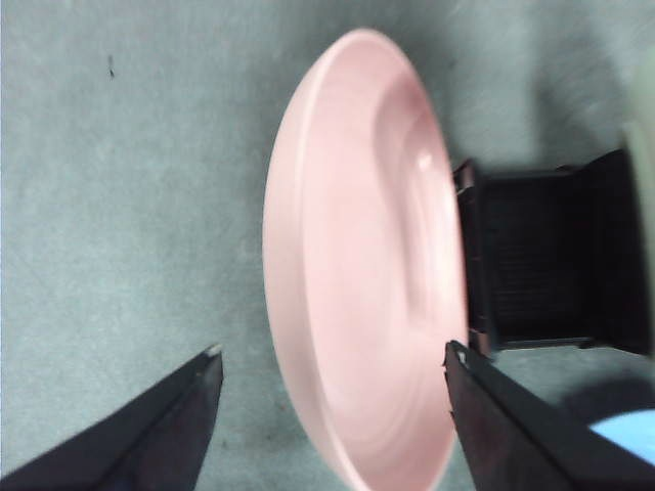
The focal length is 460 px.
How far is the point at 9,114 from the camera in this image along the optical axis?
0.317 m

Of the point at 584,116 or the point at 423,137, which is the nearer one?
the point at 423,137

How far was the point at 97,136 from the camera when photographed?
0.317 meters

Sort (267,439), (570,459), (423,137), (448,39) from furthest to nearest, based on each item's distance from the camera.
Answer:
1. (448,39)
2. (267,439)
3. (423,137)
4. (570,459)

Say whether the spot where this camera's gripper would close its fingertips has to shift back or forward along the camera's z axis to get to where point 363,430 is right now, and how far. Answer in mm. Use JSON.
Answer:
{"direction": "forward", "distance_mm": 89}

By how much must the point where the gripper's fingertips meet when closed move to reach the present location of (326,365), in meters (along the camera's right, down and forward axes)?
(-0.005, 0.024, 0.085)

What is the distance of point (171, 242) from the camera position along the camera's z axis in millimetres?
312

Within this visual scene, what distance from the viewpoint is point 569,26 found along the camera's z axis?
0.329 m

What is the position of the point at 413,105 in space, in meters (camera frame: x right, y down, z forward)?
(0.043, -0.077, 0.257)

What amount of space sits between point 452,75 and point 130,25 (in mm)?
226

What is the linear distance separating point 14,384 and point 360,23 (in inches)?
13.21

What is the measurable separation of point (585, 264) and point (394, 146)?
0.150 meters

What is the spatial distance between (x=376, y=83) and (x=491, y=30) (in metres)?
0.152

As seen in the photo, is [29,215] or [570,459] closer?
[570,459]

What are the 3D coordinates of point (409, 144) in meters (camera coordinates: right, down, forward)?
(0.042, -0.058, 0.265)

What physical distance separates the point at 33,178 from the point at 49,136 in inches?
1.20

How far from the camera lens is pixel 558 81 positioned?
0.324 metres

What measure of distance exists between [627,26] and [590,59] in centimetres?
3.9

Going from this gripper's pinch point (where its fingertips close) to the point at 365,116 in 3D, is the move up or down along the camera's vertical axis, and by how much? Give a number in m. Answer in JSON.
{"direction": "up", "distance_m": 0.095}

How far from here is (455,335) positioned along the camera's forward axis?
26.5 centimetres

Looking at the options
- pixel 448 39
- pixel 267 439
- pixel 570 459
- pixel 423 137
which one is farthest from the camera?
pixel 448 39

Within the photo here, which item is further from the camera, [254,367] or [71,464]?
[254,367]

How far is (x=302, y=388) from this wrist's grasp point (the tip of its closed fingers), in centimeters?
2.9

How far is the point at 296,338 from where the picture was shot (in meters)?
0.140

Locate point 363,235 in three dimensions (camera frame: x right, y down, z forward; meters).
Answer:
(0.015, -0.006, 0.247)

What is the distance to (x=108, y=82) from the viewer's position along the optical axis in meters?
0.320

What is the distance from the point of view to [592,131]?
0.321m
